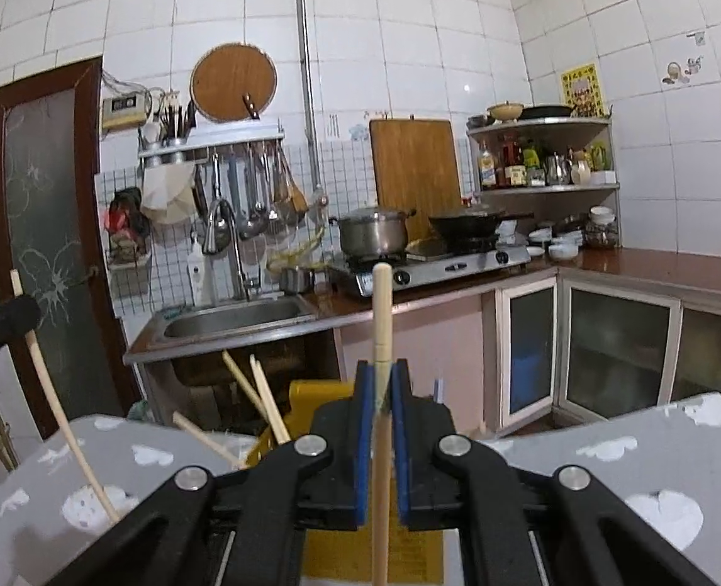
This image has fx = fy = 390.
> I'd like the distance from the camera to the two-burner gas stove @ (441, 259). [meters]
Roughly 1.332 meters from the viewpoint.
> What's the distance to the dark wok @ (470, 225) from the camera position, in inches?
Depth: 56.0 inches.
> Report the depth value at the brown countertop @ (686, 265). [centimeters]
About 107.1 centimeters.
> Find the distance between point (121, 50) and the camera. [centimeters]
Estimated at 119.5 centimeters.
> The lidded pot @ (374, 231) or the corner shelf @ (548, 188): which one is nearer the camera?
The lidded pot is nearer.
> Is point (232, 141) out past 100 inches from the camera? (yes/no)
no
